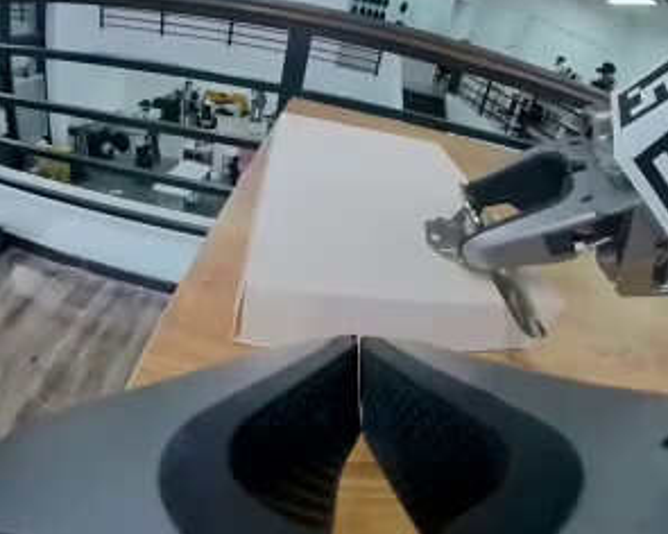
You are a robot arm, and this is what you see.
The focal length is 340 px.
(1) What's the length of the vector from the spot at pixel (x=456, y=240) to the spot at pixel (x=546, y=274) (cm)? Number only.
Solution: 20.4
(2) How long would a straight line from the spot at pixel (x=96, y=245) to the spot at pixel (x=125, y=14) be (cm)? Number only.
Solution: 660.6
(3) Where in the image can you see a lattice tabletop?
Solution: lattice tabletop not found
